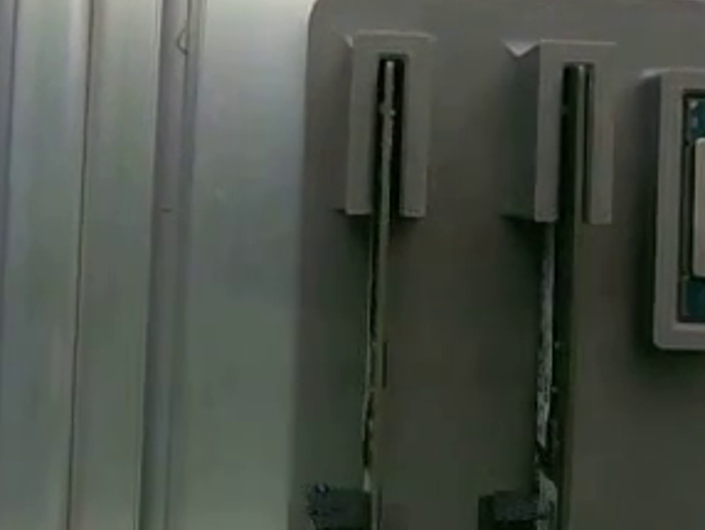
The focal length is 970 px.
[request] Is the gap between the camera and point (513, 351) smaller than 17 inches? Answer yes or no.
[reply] yes
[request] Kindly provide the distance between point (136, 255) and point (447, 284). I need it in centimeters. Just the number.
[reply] 6.7
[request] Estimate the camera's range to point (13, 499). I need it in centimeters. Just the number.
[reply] 21.3
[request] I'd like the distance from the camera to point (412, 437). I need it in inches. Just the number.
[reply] 8.3
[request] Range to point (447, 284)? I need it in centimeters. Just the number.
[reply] 20.9
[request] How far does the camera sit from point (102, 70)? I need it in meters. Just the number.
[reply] 0.207
